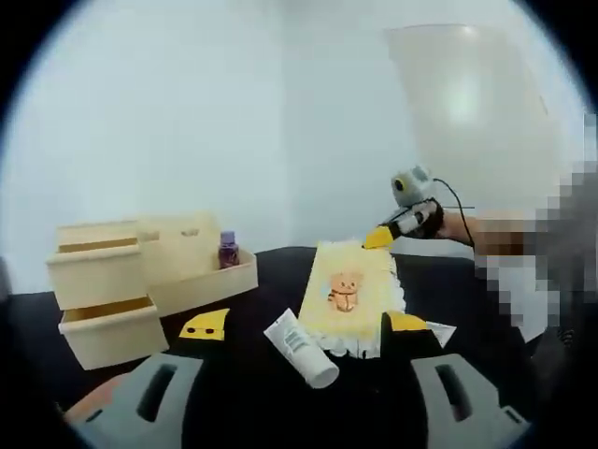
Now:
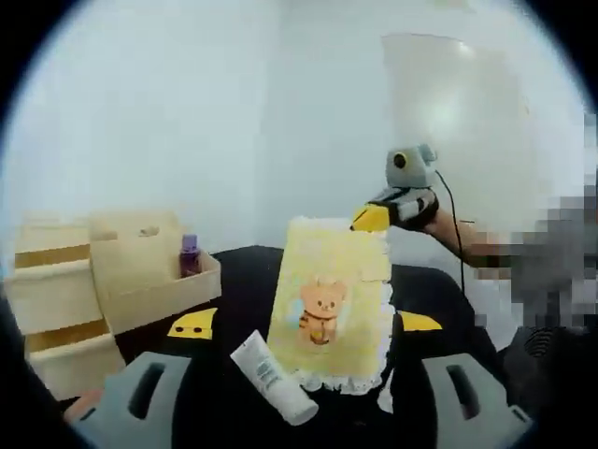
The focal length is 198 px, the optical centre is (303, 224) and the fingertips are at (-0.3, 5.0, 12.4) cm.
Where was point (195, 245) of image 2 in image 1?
[233, 241]
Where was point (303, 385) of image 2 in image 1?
[328, 350]
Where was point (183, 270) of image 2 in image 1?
[222, 263]
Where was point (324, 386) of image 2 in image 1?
[349, 353]
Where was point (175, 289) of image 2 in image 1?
[214, 279]
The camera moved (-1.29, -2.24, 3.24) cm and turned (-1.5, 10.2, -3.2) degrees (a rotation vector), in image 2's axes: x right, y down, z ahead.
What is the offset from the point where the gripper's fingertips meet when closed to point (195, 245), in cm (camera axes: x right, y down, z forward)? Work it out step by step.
In image 1: (233, 241)
Lens distortion: too large to triangulate
Depth by eye ~ 29.2 cm
Right of the camera ~ -17.7 cm
Down from the camera ~ 3.5 cm
Offset = (right, down, depth) - fingertips = (-17.7, 3.5, 29.2) - (-0.3, 5.0, 12.4) = (-17.4, -1.5, 16.8) cm
Is that point where the fingertips would close? no
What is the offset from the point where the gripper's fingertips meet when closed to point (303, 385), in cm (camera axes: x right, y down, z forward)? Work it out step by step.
In image 1: (328, 350)
Lens distortion: too large to triangulate
Depth by eye ~ 13.3 cm
Right of the camera ~ 0.0 cm
Down from the camera ~ 14.3 cm
Offset = (right, down, depth) - fingertips = (0.0, 14.3, 13.3) - (-0.3, 5.0, 12.4) = (0.3, 9.3, 0.9) cm
Is that point where the fingertips would close? no
